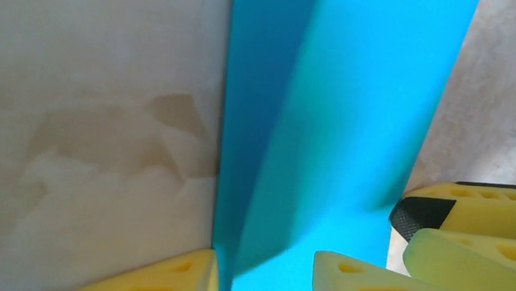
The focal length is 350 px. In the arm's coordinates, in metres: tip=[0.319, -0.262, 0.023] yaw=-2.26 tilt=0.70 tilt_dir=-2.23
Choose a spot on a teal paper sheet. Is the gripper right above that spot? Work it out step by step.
Teal paper sheet: pixel (353, 13)
Where the gripper would land: (252, 254)
Offset right in the picture ≈ 0.032 m
Offset up in the picture ≈ 0.063 m
Picture right, in the arm's axes = (cos(yaw), sin(yaw)) = (cos(-2.26), sin(-2.26)) = (-0.636, -0.772)
Picture up, in the arm's axes = (-sin(yaw), cos(yaw)) = (0.772, -0.636)
Move = offset right · picture right + offset up · picture up = 0.032 · (-0.636, -0.772) + 0.063 · (0.772, -0.636) = (0.028, -0.065) m
New position = tip + move = (0.319, -0.262) + (0.028, -0.065) = (0.347, -0.327) m
Distance to move = √(0.028² + (-0.065)²) = 0.071 m
Lined up (within 0.02 m)? 0.071 ≥ 0.02, so no
